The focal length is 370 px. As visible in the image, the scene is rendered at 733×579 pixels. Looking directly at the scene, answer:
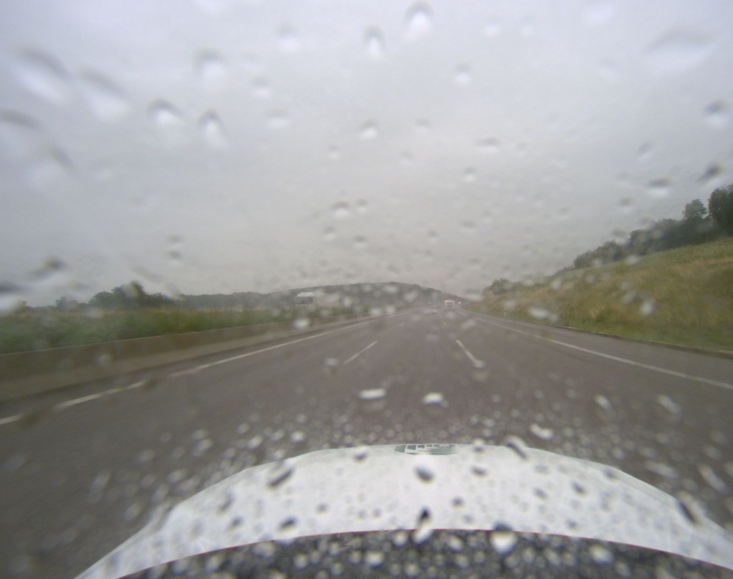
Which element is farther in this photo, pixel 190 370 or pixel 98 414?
pixel 190 370

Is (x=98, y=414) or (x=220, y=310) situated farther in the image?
(x=220, y=310)

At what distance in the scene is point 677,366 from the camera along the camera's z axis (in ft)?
25.3

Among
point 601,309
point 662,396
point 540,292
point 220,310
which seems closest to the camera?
point 662,396

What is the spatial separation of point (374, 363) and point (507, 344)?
19.9 feet

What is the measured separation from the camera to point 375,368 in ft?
29.3

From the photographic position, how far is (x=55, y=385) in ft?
26.2

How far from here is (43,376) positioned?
785 cm

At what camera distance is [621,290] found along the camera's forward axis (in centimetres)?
2512

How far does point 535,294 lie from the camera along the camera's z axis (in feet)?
163

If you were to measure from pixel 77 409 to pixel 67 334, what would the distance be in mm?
3126

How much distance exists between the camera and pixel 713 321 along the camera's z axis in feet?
44.7

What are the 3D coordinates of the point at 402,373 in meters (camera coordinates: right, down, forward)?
(0.85, 1.86, 8.21)

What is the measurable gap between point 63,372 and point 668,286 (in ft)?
86.3

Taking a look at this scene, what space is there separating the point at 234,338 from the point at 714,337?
18.4 metres

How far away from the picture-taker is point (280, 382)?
782 centimetres

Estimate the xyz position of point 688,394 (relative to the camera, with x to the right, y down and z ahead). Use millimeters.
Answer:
(5255, 1680, 5316)

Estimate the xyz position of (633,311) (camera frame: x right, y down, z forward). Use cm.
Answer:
(1593, 127, 2008)

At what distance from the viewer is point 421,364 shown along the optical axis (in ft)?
30.8

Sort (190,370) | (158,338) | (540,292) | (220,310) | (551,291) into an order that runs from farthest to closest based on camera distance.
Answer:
(540,292) → (551,291) → (220,310) → (158,338) → (190,370)

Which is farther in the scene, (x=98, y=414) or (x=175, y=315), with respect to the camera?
(x=175, y=315)

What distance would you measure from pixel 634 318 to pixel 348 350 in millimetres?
16868

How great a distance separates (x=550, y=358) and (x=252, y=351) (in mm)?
10162
